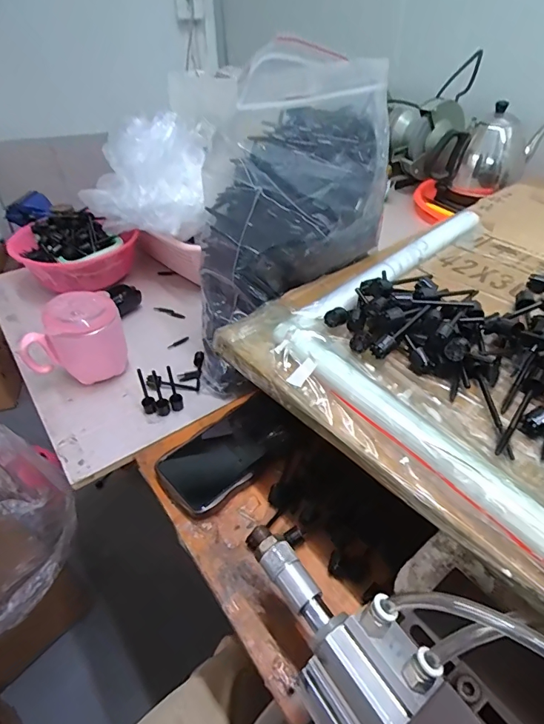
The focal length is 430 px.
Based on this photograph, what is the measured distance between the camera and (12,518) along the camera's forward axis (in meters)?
0.709

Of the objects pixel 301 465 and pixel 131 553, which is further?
pixel 131 553

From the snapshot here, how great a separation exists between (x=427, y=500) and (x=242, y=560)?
0.607 ft

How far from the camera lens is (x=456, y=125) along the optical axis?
86.6 cm

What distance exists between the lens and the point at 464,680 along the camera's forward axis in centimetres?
24.1

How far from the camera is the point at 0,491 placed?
28.63 inches

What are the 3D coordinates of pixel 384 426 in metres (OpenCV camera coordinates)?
(0.073, 0.042, 0.278)

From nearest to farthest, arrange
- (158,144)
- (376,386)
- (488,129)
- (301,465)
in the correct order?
1. (376,386)
2. (301,465)
3. (158,144)
4. (488,129)

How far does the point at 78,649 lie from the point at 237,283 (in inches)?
36.77

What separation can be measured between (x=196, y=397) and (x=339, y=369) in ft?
0.799

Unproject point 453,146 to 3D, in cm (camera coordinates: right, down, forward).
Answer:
(34.9, -41.4, 82.5)

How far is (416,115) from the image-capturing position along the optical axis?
90.6cm

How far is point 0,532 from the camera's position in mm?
697

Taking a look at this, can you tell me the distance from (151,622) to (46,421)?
0.691 m

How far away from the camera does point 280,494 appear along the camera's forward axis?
39.8cm

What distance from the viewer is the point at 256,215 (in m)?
0.405

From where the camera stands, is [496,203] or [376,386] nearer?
[376,386]

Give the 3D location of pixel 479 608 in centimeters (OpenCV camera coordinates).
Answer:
(11.0, 13.0, 22.6)

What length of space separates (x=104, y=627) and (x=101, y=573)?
0.361 ft

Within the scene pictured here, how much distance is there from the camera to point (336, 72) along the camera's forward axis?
0.383 metres

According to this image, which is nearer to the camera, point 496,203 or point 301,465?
point 301,465

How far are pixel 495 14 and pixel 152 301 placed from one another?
987 mm

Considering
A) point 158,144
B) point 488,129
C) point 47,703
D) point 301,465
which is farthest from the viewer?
point 47,703
